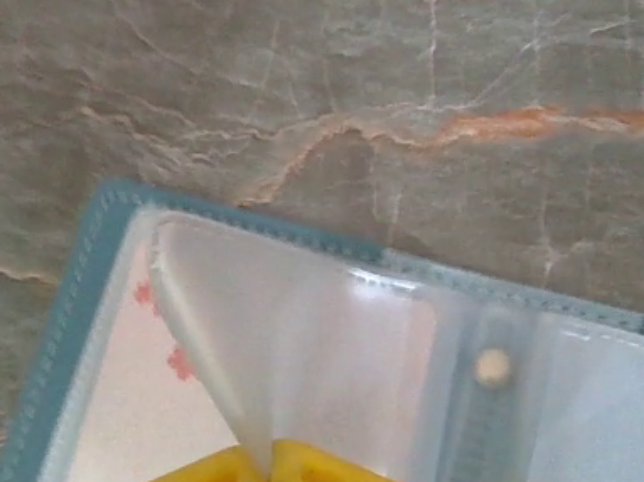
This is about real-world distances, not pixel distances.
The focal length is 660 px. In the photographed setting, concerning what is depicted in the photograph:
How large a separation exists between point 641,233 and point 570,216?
0.012 meters

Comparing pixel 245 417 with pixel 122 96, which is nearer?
pixel 245 417

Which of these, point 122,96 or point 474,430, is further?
point 122,96

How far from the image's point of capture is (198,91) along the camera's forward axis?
0.442ft

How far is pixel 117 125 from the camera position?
136 millimetres

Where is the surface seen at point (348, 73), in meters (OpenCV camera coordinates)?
(0.005, -0.033, 0.131)

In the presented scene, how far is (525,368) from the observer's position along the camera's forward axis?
11.2cm

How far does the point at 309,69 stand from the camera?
0.132 m

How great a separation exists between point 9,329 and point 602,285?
0.112 meters

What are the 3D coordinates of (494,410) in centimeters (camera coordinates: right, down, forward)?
(2.8, 2.8, 11.1)

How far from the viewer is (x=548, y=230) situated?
12.0 cm

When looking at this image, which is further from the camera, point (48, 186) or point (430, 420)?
point (48, 186)

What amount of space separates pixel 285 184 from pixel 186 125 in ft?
0.082

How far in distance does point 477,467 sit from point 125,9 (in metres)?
0.116

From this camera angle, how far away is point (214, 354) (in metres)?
0.119

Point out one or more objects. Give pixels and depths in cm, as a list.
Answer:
- holder [638,403]: 10.7 cm

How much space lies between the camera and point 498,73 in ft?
0.417

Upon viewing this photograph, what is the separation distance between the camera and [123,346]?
12.3cm
